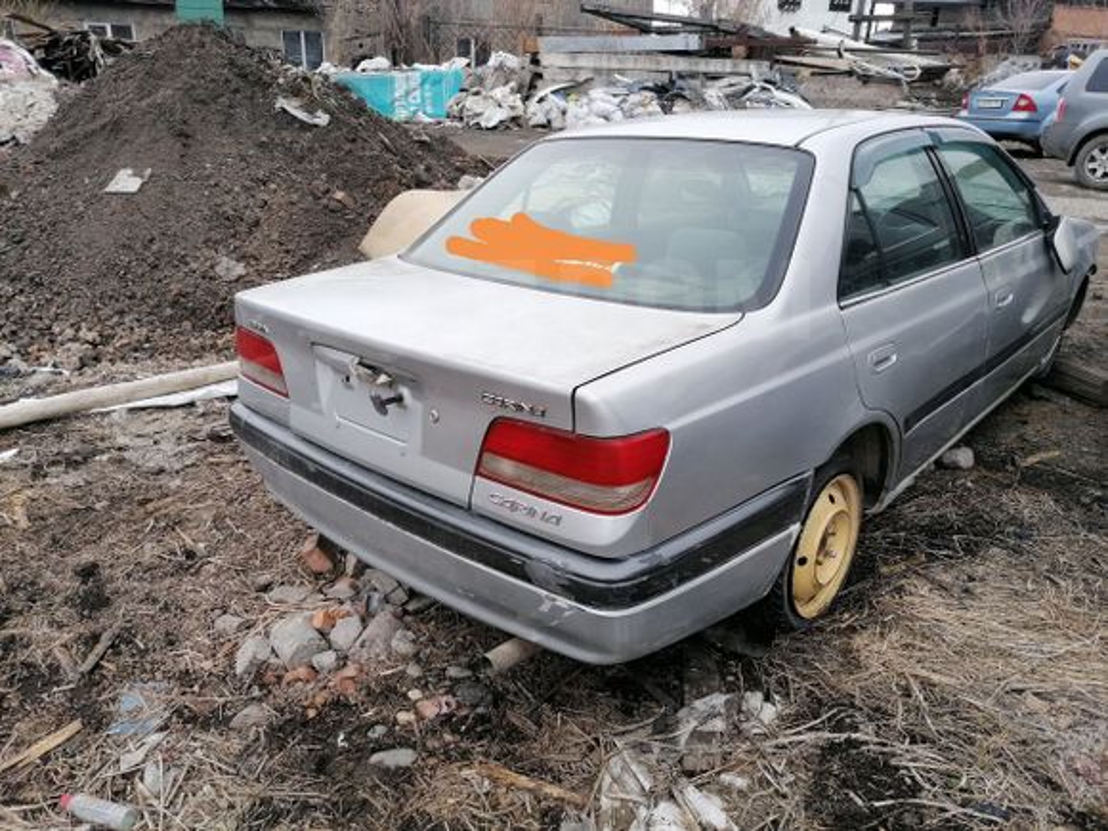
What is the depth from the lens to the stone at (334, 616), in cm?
297.5
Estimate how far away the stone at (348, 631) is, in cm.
290.4
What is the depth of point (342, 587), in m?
3.158
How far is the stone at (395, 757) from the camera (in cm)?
243.4
